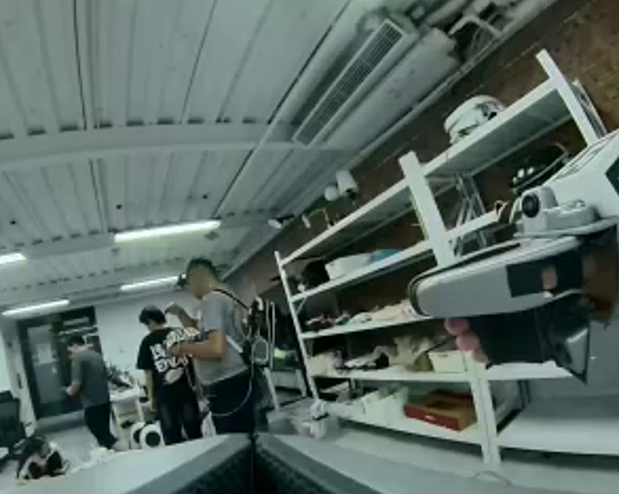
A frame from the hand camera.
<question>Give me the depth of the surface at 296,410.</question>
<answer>11.4 feet.</answer>
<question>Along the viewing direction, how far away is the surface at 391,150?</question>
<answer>10.7 feet.</answer>
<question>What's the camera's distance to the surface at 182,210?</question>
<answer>13.8 feet.</answer>
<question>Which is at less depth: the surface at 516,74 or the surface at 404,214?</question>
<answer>The surface at 516,74.</answer>
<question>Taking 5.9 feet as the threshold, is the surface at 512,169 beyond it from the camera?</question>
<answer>Yes.</answer>
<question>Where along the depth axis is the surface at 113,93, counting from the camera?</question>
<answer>6.4 feet.</answer>
